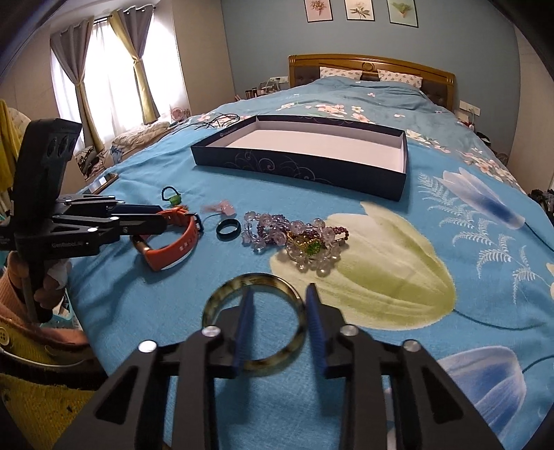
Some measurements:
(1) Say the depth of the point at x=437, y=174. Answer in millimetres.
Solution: 224 millimetres
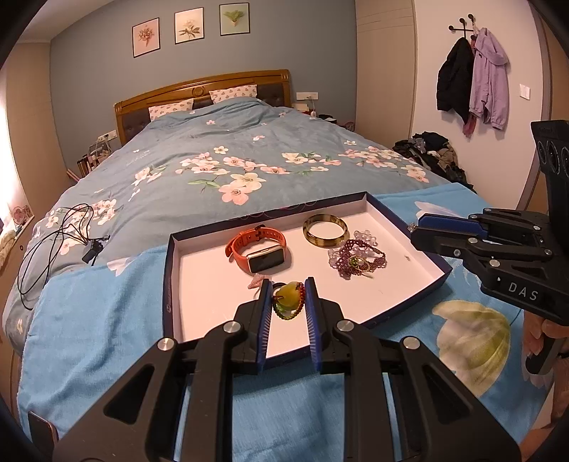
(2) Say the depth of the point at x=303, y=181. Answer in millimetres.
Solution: 585 millimetres
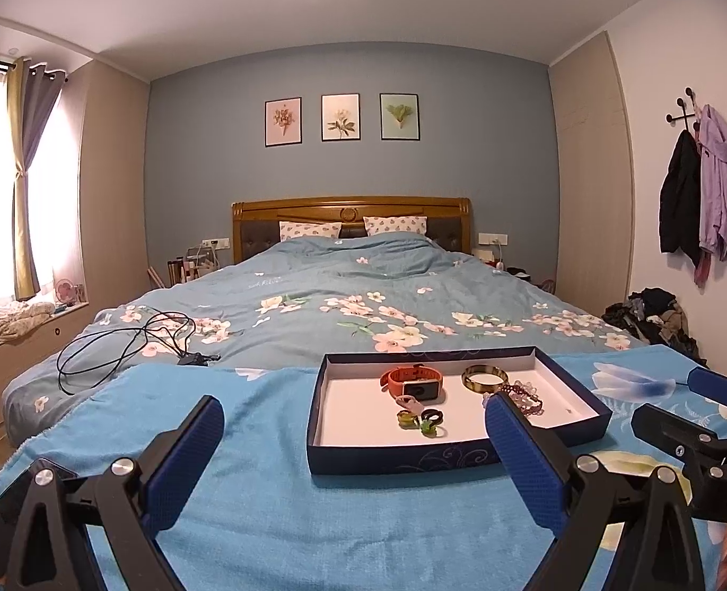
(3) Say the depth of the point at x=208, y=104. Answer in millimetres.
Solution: 2198 millimetres
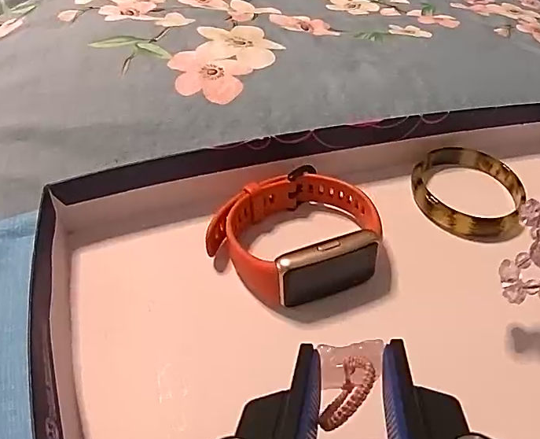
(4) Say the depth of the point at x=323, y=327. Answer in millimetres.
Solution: 185 millimetres
